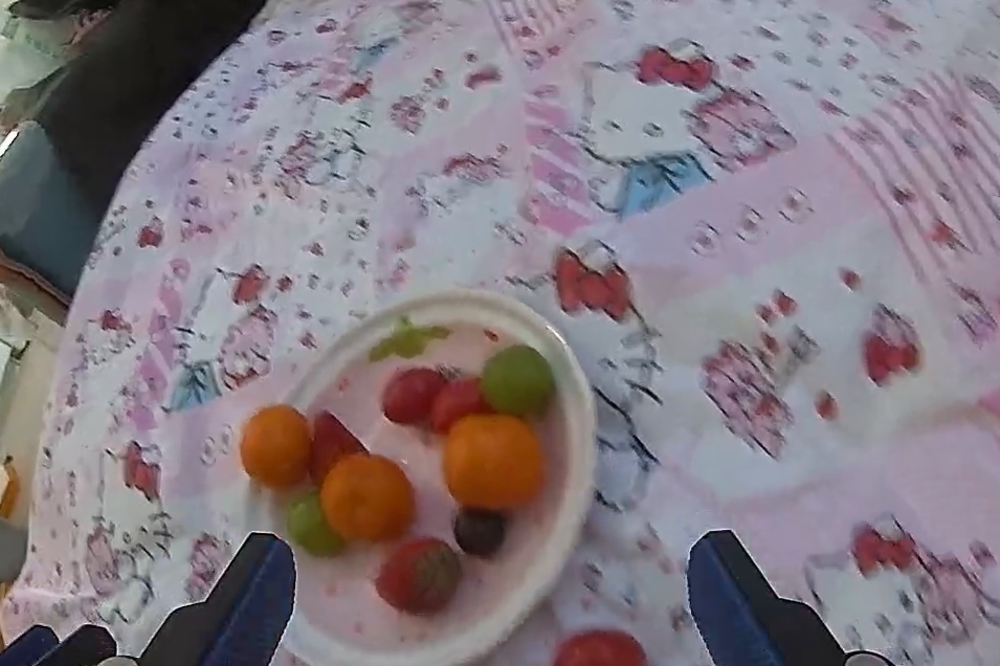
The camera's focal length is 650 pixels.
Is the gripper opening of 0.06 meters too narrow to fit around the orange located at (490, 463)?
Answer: no
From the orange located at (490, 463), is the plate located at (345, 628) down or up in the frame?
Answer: down
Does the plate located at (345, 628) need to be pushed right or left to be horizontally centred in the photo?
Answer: right
